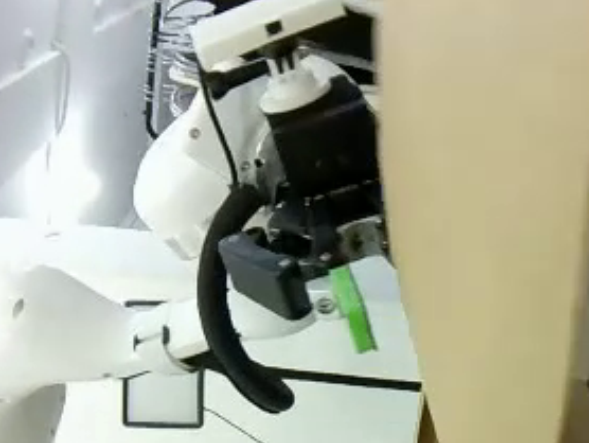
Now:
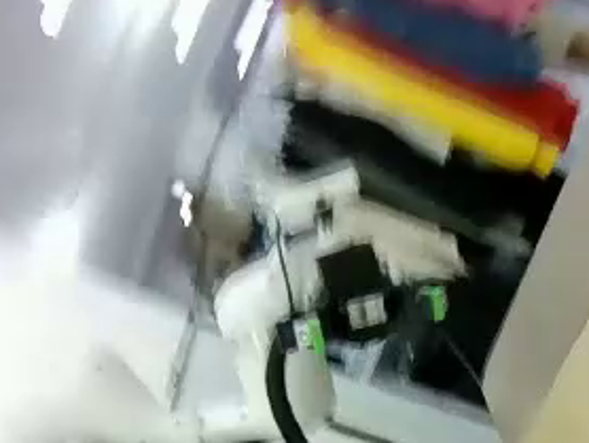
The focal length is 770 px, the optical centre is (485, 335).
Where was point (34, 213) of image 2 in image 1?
[21, 148]
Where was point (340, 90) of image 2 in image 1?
out of view
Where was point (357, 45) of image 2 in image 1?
out of view
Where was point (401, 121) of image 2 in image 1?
out of view
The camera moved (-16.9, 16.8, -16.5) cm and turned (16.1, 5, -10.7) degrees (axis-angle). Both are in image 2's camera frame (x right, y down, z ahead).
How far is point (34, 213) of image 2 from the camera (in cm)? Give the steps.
Same point in image 1: (21, 148)
Lens distortion: too large to triangulate
Depth ≈ 337.8 cm
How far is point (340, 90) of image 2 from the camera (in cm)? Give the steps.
Same point in image 1: out of view, so can't triangulate
Depth ≈ 183.5 cm
